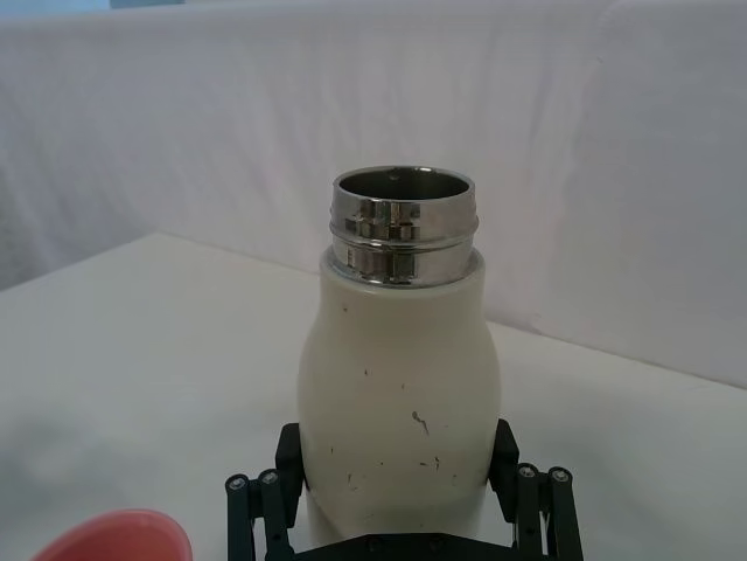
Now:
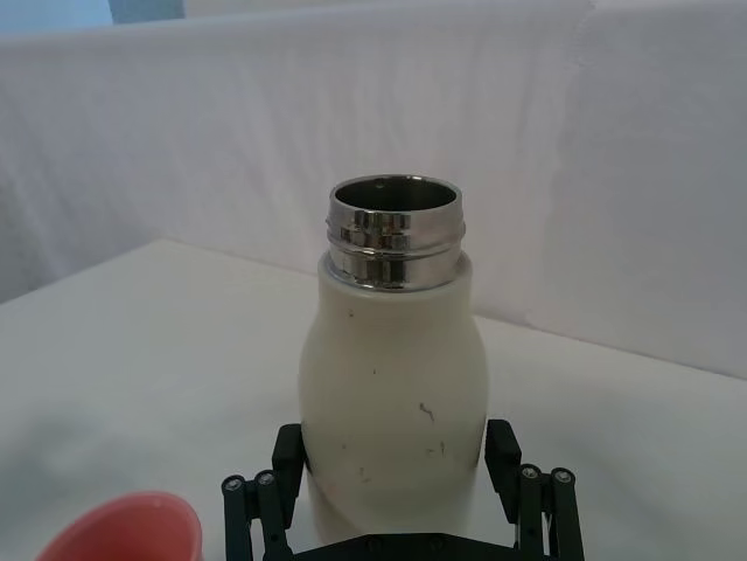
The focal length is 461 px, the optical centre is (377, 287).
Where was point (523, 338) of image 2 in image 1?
[530, 343]
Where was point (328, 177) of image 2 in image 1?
[330, 170]
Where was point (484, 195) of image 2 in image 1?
[494, 195]
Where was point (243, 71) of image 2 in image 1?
[244, 61]
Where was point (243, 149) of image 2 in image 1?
[242, 141]
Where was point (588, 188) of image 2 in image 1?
[604, 190]
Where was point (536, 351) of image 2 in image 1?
[543, 357]
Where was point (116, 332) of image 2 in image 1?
[107, 329]
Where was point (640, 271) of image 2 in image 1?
[654, 277]
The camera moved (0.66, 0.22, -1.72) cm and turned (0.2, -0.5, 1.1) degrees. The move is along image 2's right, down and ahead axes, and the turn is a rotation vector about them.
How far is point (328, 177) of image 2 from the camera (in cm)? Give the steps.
Same point in image 1: (330, 170)
Lens distortion: small
With the camera's turn undone = (330, 170) rotated by (-0.2, 0.5, -1.1) degrees = (332, 173)
Shift in x = 332 − 328 = 4 px, too small to triangulate
Depth by eye ≈ 51.3 cm
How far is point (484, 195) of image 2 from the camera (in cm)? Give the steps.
Same point in image 1: (494, 195)
Lens distortion: small
With the camera's turn undone = (494, 195) rotated by (-0.2, 0.5, -1.1) degrees = (496, 194)
Shift in x = 496 − 484 = 12 px
Pixels from centre = 496 − 377 = 119 px
Depth = (focal length × move right − pixels from centre × move ahead) ÷ shift = (461 × 0.66 − 119 × (-1.72)) ÷ 12 = (304.26 − (-204.68)) ÷ 12 = 508.94 ÷ 12 = 42.4 cm
